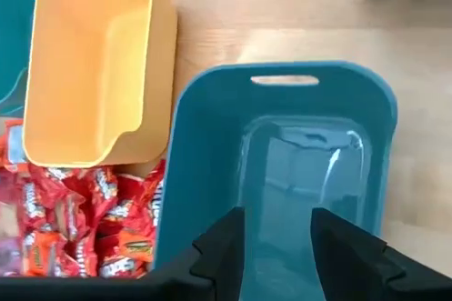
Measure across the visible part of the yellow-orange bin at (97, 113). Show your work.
Actual size ≈ 15.2 cm
Edges: (29, 77), (171, 87)
Apparent size = √((171 - 29)² + (87 - 77)²) = 142 px
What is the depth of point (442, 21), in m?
0.21
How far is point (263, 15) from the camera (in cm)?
27.6
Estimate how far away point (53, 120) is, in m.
0.32
